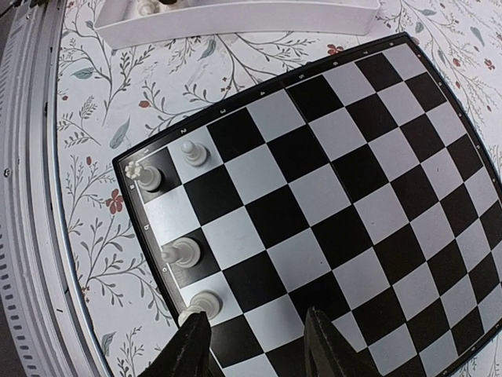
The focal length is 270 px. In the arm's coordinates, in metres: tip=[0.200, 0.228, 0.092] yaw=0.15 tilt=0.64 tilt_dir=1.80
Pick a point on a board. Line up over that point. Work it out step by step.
Board: at (343, 196)
Where the gripper would land: (261, 291)
Error right in the image: about 0.055 m
Error up in the image: about 0.059 m
Image right, in the arm's axes = (cos(yaw), sin(yaw)) = (cos(0.15), sin(0.15)) = (0.989, 0.149)
Image up, in the arm's axes = (-sin(yaw), cos(yaw)) = (-0.149, 0.989)
Move = error right * image right + error up * image up = 0.055 * (0.989, 0.149) + 0.059 * (-0.149, 0.989) = (0.046, 0.067) m
Goal = tip + move = (0.200, 0.228) + (0.046, 0.067) = (0.246, 0.295) m
Distance to move = sqrt(0.046^2 + 0.067^2) = 0.081 m
Lined up before the move (within 0.02 m)? 0.081 >= 0.02, so no
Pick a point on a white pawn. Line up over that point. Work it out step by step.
White pawn: at (196, 152)
Where the gripper would land: (261, 291)
Error right in the image: about -0.039 m
Error up in the image: about 0.089 m
Image right, in the arm's axes = (cos(yaw), sin(yaw)) = (cos(0.15), sin(0.15)) = (0.989, 0.149)
Image up, in the arm's axes = (-sin(yaw), cos(yaw)) = (-0.149, 0.989)
Move = error right * image right + error up * image up = -0.039 * (0.989, 0.149) + 0.089 * (-0.149, 0.989) = (-0.052, 0.082) m
Goal = tip + move = (0.200, 0.228) + (-0.052, 0.082) = (0.148, 0.310) m
Distance to move = sqrt((-0.052)^2 + 0.082^2) = 0.097 m
Lined up before the move (within 0.02 m)? 0.097 >= 0.02, so no
